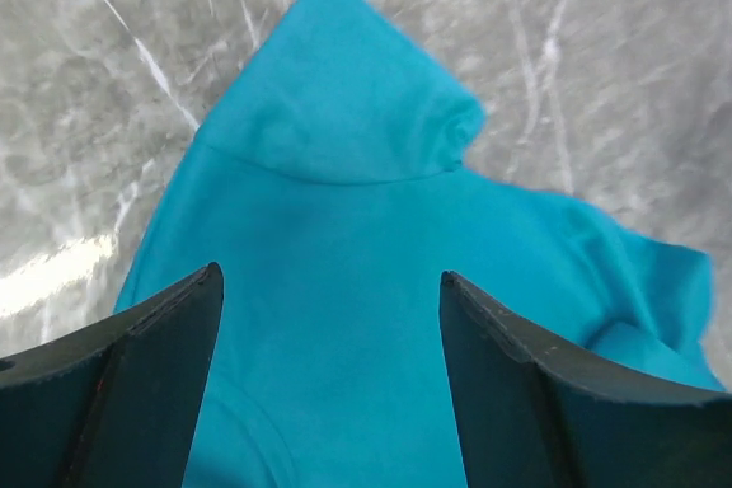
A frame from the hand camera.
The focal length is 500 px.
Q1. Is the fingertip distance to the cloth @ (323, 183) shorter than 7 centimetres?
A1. Nope

